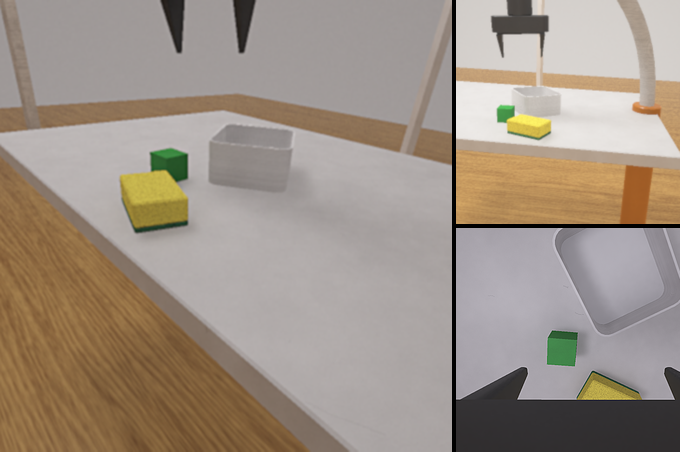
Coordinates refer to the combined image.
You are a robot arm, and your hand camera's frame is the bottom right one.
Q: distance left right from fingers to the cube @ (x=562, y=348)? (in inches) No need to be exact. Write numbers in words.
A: left: two inches
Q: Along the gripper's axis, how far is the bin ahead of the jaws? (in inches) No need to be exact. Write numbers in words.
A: seven inches
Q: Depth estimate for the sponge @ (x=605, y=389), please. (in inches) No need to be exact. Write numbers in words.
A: twelve inches
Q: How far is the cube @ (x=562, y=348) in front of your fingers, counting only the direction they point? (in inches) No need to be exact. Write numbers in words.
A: five inches
